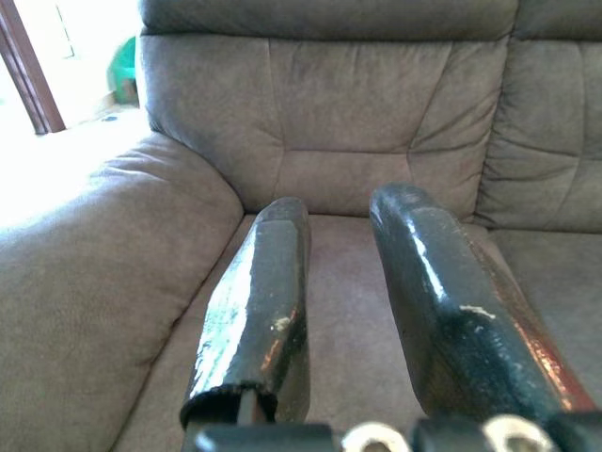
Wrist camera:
farther from camera (the spot at pixel [248, 69] vs the spot at pixel [119, 387]) = the spot at pixel [248, 69]
the spot at pixel [215, 139] rearward offset from the spot at pixel [144, 326] = 256 mm
range to the spot at pixel [531, 168] = 668 mm
camera range to the spot at pixel [162, 419] = 399 mm
depth at the spot at pixel [79, 260] = 432 mm
